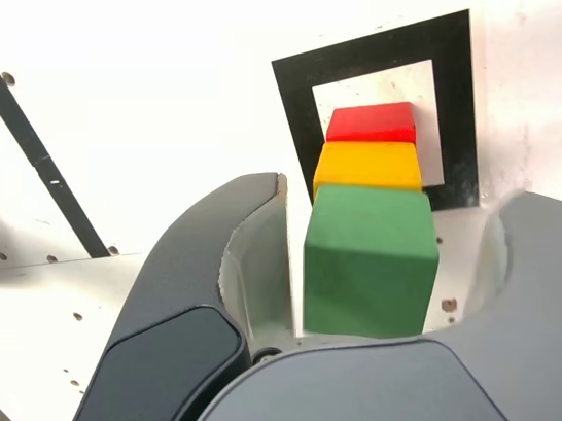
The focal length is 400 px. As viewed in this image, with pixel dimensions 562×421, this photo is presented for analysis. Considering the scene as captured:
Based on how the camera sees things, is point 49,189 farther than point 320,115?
Yes

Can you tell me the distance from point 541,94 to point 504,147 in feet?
0.099

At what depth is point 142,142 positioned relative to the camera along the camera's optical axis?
25.6 cm

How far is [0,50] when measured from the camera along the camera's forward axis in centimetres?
24.3

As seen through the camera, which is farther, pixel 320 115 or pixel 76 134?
pixel 76 134

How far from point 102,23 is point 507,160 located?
234 mm

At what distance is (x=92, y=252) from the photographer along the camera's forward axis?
1.048ft

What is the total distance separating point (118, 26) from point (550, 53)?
21.9 centimetres

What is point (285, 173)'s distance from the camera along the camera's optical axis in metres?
0.247

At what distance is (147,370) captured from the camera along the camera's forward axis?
0.064m

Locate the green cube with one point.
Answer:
(370,265)

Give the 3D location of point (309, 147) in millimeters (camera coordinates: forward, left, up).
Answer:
(235, -17, 37)

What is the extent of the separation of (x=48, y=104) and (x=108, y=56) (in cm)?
5.9

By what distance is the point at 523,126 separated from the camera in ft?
0.670

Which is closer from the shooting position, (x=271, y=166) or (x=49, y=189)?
(x=271, y=166)

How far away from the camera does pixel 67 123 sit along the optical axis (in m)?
0.260

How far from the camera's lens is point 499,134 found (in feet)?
0.684

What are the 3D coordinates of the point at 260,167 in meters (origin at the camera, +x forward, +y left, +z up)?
(0.248, 0.012, 0.027)
